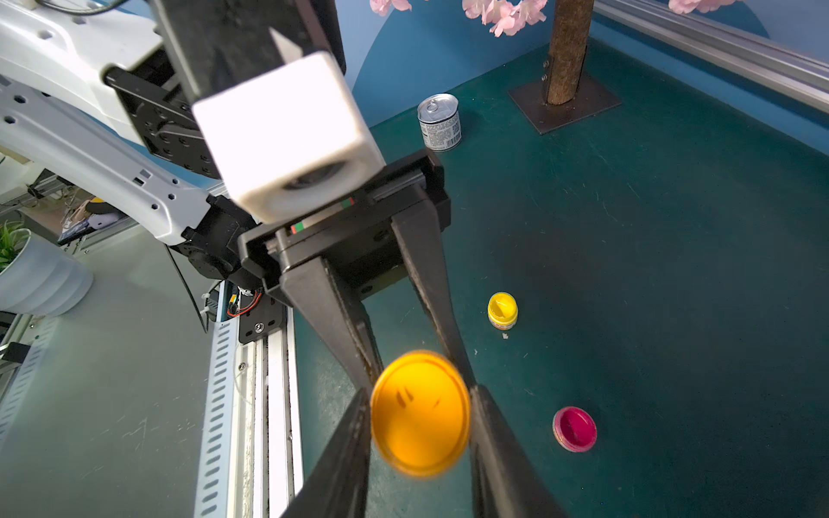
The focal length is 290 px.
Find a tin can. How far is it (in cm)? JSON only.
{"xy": [438, 117], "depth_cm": 50.9}
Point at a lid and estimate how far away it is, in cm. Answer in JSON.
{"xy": [419, 396], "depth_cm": 9.4}
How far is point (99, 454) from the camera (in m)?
0.394
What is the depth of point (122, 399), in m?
0.430
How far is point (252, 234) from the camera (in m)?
0.153
